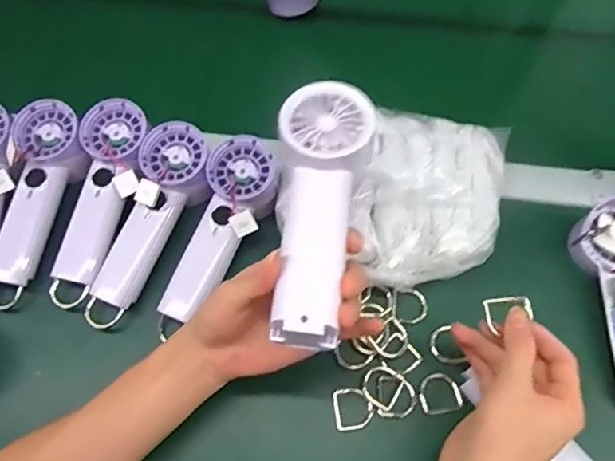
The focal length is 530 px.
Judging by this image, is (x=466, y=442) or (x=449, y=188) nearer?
(x=466, y=442)

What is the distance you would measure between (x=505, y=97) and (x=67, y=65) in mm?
788

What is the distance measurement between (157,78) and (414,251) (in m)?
0.574

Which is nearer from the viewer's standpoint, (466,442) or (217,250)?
(466,442)

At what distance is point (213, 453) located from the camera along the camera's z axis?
1.463ft

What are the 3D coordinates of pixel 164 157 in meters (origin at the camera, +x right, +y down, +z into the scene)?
(-0.132, -0.067, 0.485)

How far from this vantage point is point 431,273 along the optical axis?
17.95 inches

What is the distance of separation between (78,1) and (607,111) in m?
0.812

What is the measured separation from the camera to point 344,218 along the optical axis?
0.335m

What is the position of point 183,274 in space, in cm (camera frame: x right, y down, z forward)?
(-11.0, 3.9, 46.1)

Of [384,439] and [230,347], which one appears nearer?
[230,347]

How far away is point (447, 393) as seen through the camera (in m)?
0.443

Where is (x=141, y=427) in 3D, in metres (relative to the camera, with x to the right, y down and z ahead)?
(-0.120, 0.142, 0.377)

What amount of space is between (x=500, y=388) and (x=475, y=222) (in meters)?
0.161

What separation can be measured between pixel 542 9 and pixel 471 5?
11.1 centimetres

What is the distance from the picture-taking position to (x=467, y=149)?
51.1 cm

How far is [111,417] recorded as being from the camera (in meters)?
0.375

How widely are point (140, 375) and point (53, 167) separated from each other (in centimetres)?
22.1

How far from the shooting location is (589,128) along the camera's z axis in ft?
2.239

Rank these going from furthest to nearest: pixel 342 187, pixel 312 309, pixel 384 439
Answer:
pixel 384 439
pixel 342 187
pixel 312 309

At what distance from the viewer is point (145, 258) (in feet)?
1.546

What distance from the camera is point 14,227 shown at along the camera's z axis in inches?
18.53

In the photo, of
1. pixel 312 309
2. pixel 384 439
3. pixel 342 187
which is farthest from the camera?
pixel 384 439
